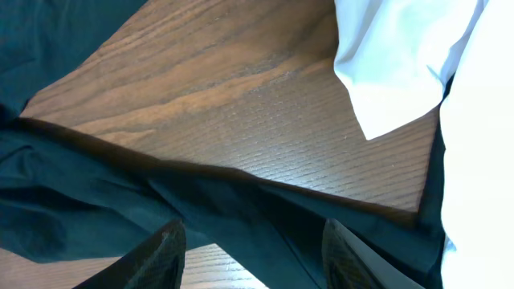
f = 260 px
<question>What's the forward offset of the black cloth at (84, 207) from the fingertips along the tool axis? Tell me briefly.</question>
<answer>Still 141 mm.</answer>
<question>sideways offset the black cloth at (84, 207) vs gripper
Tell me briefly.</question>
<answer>From here, 175 mm to the left.</answer>
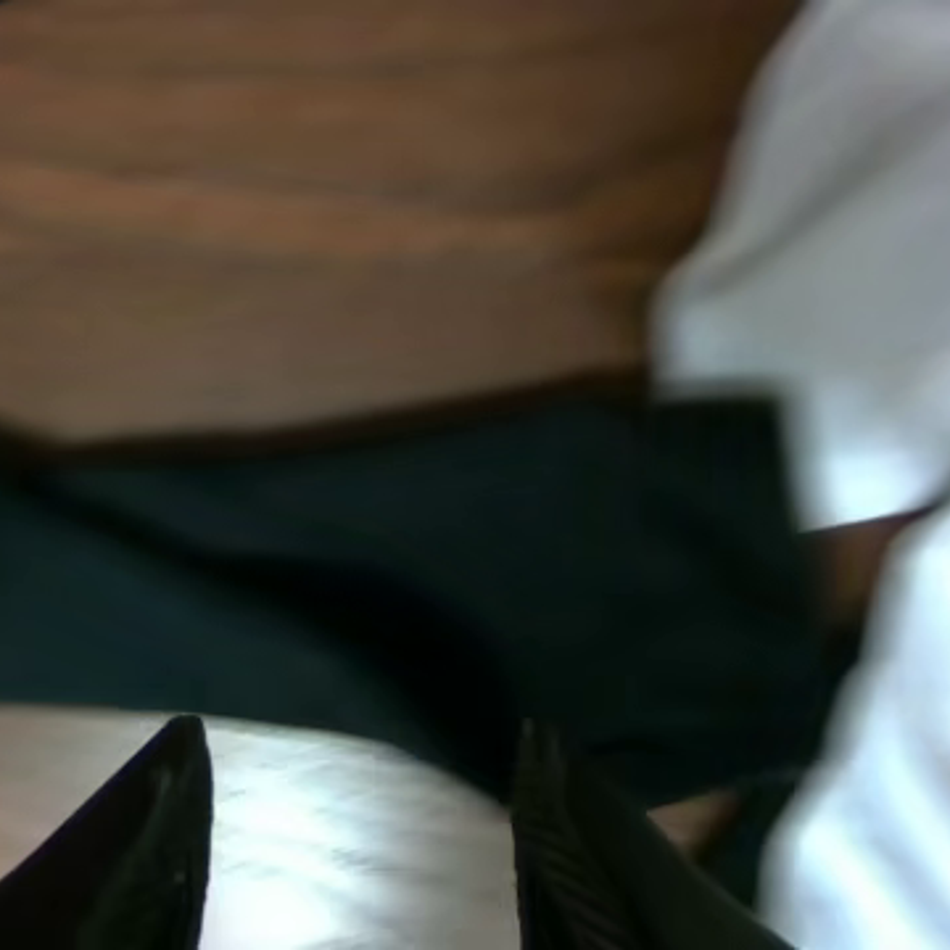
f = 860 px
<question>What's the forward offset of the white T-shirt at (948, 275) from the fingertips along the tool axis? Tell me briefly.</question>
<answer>Still 109 mm.</answer>
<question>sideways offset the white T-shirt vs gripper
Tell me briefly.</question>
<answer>From here, 122 mm to the right.</answer>
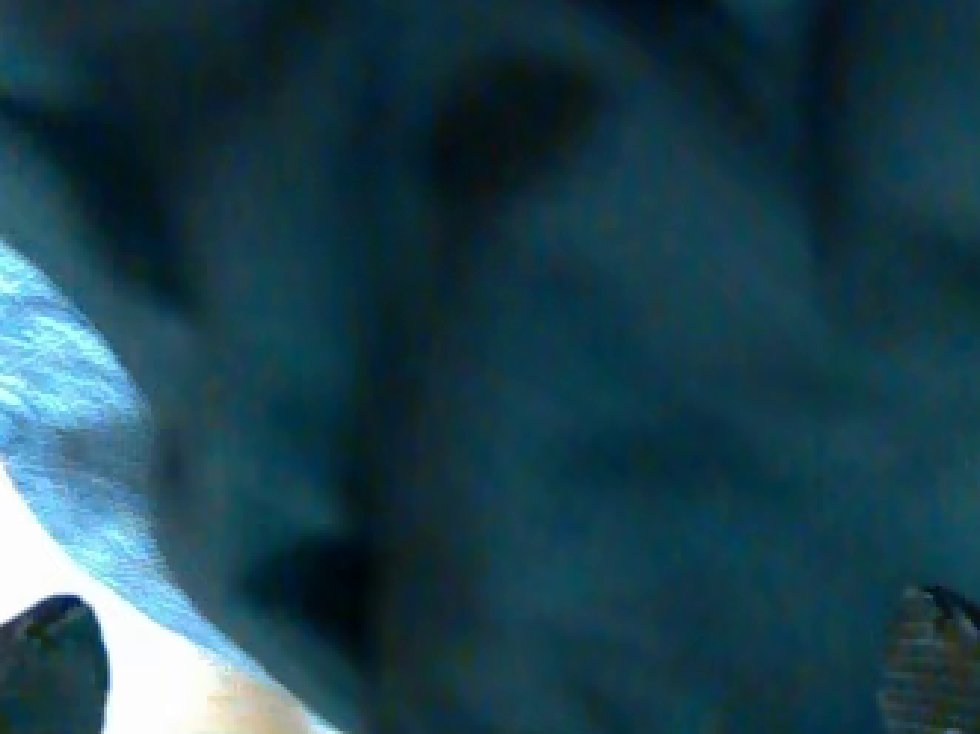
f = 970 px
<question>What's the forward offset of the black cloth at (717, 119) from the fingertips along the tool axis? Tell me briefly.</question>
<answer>Still 50 mm.</answer>
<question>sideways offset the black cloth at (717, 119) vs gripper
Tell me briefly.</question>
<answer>From here, 29 mm to the right.</answer>
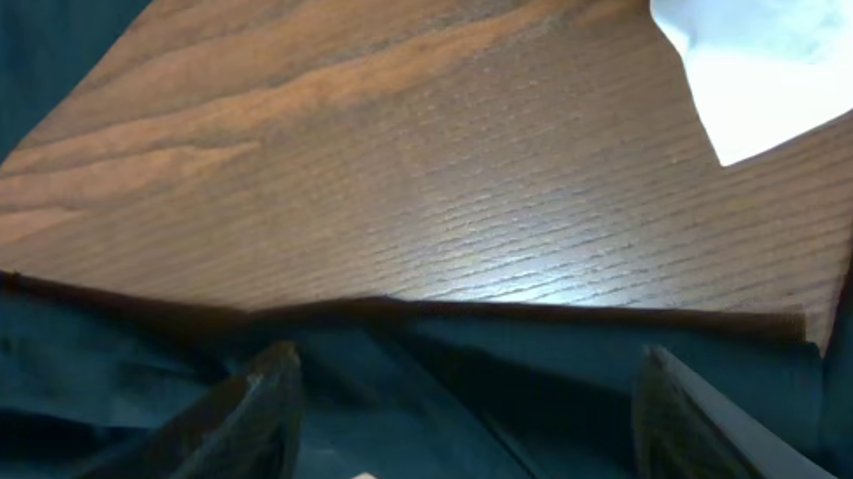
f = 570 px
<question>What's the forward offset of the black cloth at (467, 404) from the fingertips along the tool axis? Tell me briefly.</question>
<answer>Still 96 mm.</answer>
